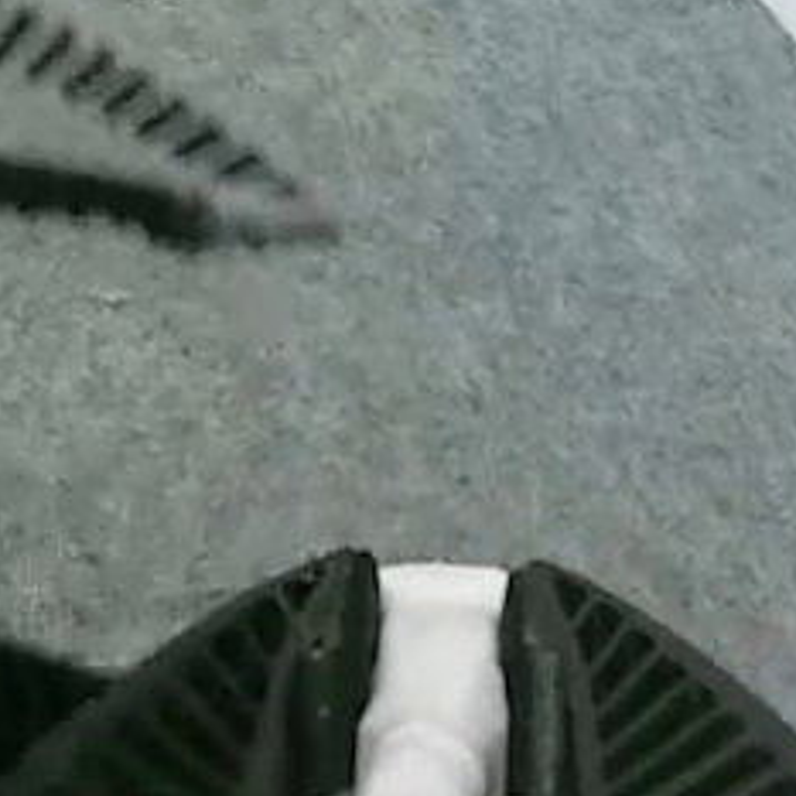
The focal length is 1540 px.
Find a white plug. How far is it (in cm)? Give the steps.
Pixel: (432, 739)
Endpoints: (358, 737), (508, 746)
Size in the image = sqrt((508 - 358)^2 + (746 - 737)^2) = 150 px
Real size: about 1.1 cm
Depth = focal length * real size / size in the image = 1540 * 1.1 / 150 = 11.3 cm
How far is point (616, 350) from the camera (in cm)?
42.3
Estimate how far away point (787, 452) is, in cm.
43.2
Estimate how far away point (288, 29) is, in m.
0.424
